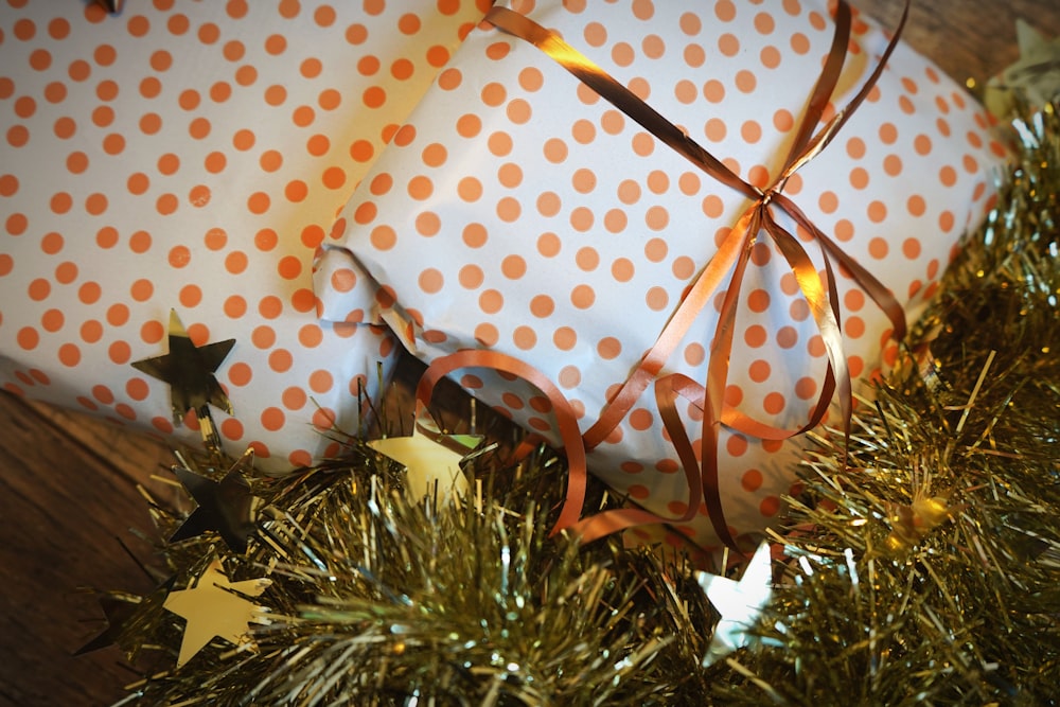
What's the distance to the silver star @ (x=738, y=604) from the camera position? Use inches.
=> 11.1
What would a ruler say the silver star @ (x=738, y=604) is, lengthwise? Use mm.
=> 39
